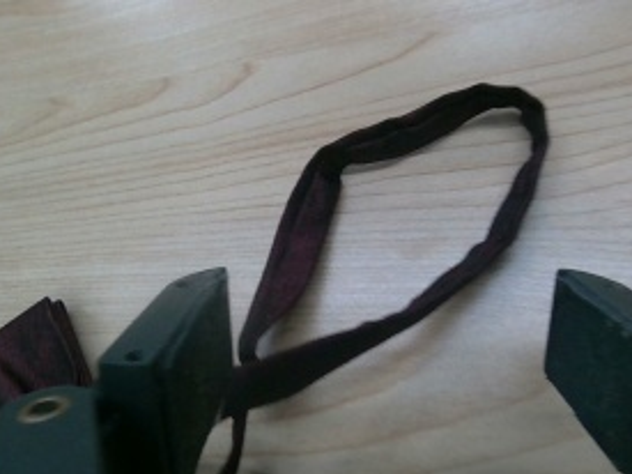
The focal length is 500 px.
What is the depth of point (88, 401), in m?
0.066
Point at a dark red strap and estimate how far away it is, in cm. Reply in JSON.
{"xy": [272, 378], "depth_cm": 13.9}
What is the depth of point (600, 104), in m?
0.145
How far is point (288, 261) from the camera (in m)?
0.154
